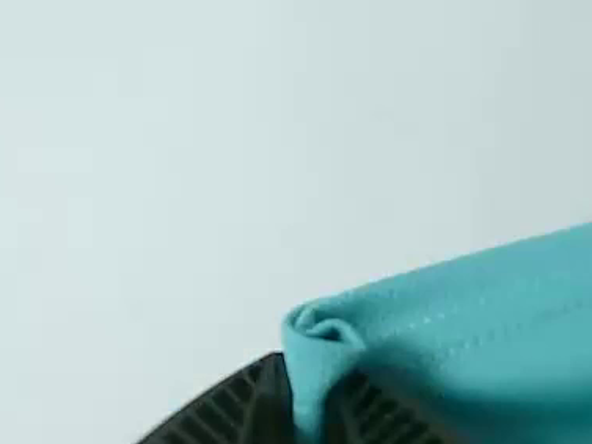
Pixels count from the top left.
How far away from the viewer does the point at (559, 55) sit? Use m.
About 0.223 m.
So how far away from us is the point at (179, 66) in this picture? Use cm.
Somewhere near 25.4 cm.
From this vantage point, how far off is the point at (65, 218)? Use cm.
Around 29.6 cm.
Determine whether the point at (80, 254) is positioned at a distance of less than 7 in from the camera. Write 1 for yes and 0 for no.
0
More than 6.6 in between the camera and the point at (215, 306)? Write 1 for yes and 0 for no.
1
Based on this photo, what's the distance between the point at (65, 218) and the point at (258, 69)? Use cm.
About 10.7 cm, straight-line.
